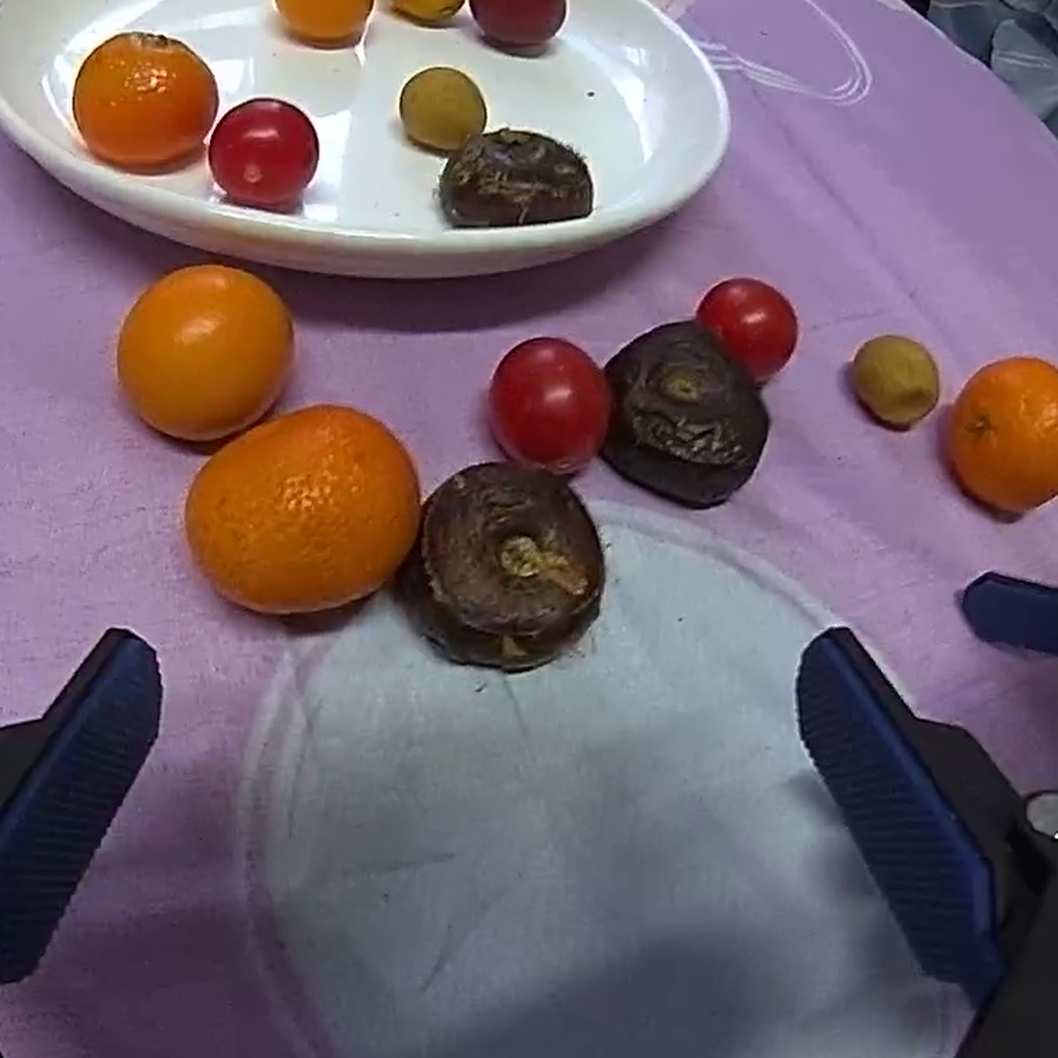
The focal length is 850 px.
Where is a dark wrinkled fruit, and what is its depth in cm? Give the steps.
Location: (500, 584)
Edges: (472, 663), (543, 472)
Span in pixels = √((543 - 472)² + (663 - 472)²) = 204 px
Real span ≈ 4.1 cm
Distance from the camera = focal length × real span / span in pixels = 850 × 4.1 / 204 = 17.1 cm
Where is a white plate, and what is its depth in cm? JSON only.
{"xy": [623, 86], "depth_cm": 31.1}
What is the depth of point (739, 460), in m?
0.195
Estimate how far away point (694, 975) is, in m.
0.132
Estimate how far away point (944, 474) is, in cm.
23.2
